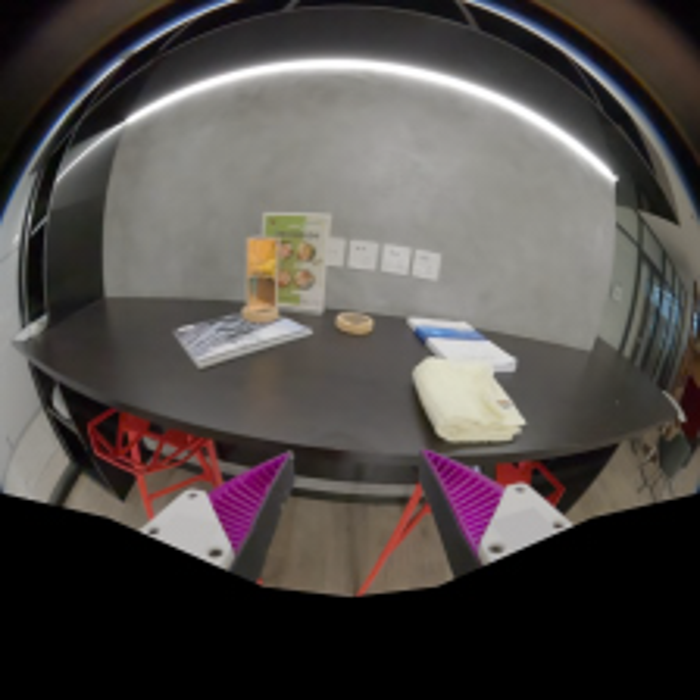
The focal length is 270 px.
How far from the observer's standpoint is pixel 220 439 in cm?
35.4

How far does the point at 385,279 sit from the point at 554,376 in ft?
1.986

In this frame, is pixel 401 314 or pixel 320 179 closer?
pixel 320 179

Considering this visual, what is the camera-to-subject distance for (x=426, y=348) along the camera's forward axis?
688mm

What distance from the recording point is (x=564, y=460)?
123.3 centimetres

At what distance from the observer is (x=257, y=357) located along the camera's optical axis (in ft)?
1.818

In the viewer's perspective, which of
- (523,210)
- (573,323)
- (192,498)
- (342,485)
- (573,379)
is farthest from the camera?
(342,485)

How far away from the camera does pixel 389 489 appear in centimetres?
126.0

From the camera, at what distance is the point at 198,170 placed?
0.685 metres

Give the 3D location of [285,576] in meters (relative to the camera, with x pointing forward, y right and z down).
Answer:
(0.846, -0.283, 0.996)

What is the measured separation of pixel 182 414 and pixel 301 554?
3.419ft

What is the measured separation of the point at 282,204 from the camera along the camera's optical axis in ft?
2.472

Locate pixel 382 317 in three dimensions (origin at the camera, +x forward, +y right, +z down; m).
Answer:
(0.876, 0.104, -0.103)

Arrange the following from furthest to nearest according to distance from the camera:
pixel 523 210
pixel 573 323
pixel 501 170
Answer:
1. pixel 573 323
2. pixel 523 210
3. pixel 501 170

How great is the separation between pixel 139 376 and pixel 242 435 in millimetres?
286

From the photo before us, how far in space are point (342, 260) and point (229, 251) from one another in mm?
383

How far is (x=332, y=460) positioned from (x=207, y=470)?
923 mm

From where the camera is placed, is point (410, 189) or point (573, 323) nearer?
point (410, 189)

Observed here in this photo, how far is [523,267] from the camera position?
0.804 metres

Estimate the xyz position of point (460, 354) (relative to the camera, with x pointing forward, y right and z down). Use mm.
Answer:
(631, 269, 13)

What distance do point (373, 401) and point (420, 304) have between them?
51.4 centimetres

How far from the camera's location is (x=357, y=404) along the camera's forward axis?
1.466 ft

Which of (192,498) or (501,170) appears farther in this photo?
(501,170)
